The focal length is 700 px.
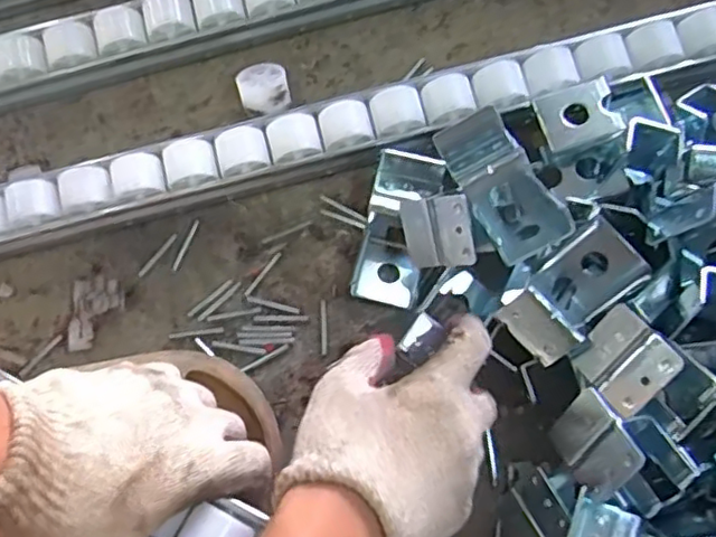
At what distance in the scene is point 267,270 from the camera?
0.488 meters

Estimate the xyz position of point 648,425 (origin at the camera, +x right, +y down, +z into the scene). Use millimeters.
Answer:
(162, 88, 390)

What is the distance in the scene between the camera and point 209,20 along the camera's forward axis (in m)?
0.486

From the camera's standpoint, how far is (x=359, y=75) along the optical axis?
513mm

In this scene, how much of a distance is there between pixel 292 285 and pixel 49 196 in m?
0.171

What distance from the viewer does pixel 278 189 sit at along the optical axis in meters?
0.500

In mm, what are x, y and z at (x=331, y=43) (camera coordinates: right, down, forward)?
(-20, -168, 520)

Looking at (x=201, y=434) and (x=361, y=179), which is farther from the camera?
(x=361, y=179)

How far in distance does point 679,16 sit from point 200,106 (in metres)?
0.340

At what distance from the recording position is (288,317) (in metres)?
0.480

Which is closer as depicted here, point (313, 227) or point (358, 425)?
point (358, 425)

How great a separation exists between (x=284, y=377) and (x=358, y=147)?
0.163 metres

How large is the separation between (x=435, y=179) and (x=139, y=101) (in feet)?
0.754

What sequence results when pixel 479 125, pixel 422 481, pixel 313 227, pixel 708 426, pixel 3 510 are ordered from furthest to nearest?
pixel 313 227 > pixel 479 125 > pixel 708 426 > pixel 422 481 > pixel 3 510

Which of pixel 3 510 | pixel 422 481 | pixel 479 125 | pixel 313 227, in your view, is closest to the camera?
pixel 3 510

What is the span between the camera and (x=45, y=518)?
0.299 meters

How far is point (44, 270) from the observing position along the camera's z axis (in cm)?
49.8

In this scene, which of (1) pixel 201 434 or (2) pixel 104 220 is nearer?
(1) pixel 201 434

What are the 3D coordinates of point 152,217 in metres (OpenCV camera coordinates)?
(-0.146, -0.036, 0.496)

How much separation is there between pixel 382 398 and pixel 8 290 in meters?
0.297

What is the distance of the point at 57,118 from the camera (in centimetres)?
51.9

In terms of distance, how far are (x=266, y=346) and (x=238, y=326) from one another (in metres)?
0.024

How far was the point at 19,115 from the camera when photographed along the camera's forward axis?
0.518 meters
